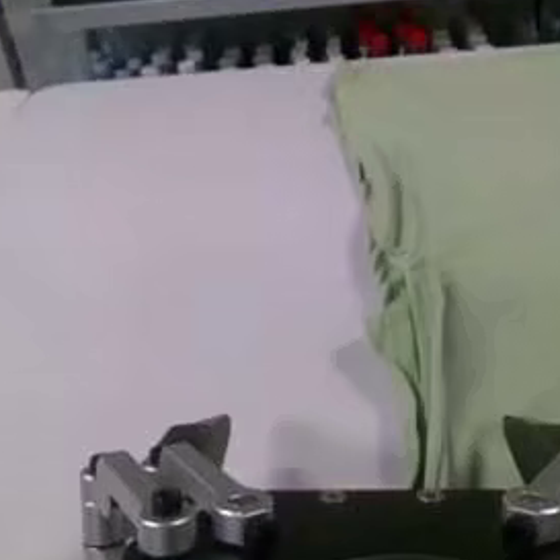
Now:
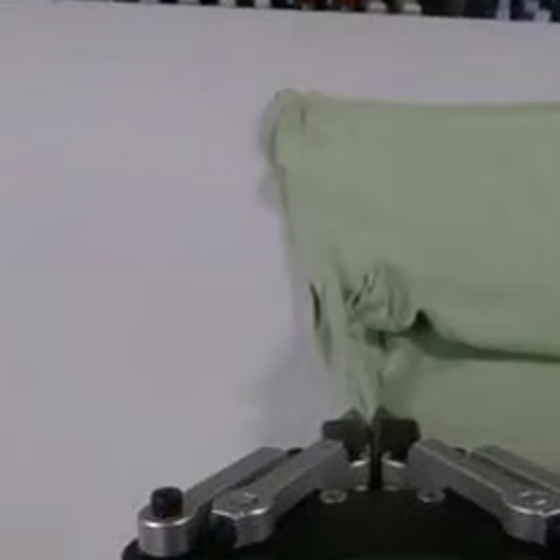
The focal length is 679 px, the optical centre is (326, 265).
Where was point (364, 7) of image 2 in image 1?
[434, 52]
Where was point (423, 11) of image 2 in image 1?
[493, 47]
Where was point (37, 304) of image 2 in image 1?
[164, 355]
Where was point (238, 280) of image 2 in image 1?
[355, 316]
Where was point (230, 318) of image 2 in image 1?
[352, 355]
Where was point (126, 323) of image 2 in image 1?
[250, 366]
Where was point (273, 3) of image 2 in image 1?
[346, 60]
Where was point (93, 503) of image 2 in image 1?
hidden
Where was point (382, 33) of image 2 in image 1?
[464, 70]
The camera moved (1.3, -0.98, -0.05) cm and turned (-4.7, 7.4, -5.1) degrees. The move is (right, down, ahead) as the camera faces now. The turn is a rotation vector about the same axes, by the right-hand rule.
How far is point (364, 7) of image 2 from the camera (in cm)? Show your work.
Same point in image 1: (434, 52)
Lens distortion: small
Corrected for the turn = (434, 52) rotated by (4.7, -7.4, 5.1) degrees = (369, -1)
Parallax in y = -1 − 7 = -8 px, too small to triangulate
Depth ≈ 132.1 cm
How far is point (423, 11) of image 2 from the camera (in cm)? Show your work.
Same point in image 1: (493, 47)
Lens distortion: small
Corrected for the turn = (493, 47) rotated by (4.7, -7.4, 5.1) degrees = (427, 2)
Parallax in y = 2 − 11 = -9 px, too small to triangulate
Depth ≈ 135.6 cm
